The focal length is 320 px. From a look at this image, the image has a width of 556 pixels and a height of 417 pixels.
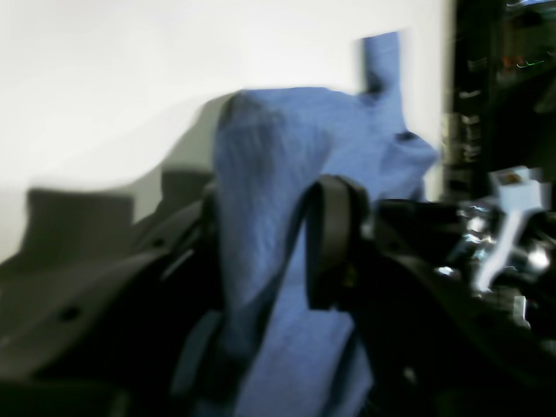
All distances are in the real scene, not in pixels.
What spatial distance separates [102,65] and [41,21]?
2.2 centimetres

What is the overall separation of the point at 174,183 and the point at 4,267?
2.81 inches

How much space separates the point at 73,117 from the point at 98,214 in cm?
3.8

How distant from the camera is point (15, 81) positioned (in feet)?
0.349

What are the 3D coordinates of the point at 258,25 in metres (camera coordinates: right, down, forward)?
(-0.013, -0.118, 0.204)

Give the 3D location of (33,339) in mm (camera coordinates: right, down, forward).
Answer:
(-41, 22, 53)

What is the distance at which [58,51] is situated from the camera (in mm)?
116

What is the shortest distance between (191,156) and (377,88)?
0.872 feet

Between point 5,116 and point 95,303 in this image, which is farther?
point 5,116

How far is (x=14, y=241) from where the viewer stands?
0.105m

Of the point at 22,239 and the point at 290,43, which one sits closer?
the point at 22,239

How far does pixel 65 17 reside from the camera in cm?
11.8

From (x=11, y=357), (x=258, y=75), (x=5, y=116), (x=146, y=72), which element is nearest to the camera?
(x=11, y=357)

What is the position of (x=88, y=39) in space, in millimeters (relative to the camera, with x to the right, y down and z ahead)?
(-74, -66, 124)

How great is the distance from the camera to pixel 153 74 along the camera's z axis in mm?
146

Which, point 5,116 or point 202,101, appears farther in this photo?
point 202,101

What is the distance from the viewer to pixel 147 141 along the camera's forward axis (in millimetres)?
144

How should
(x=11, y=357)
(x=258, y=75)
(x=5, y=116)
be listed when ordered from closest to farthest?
(x=11, y=357) < (x=5, y=116) < (x=258, y=75)

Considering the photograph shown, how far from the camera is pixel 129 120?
13.8 centimetres

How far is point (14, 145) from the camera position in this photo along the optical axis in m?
0.106

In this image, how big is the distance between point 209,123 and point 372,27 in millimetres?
286

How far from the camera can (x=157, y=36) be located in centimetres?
14.8

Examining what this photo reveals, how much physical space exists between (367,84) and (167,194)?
27.7 centimetres
